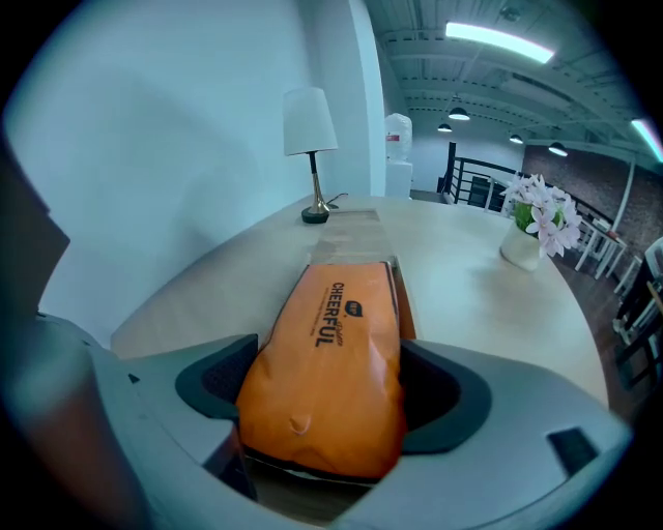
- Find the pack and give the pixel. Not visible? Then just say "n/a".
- (333, 352)
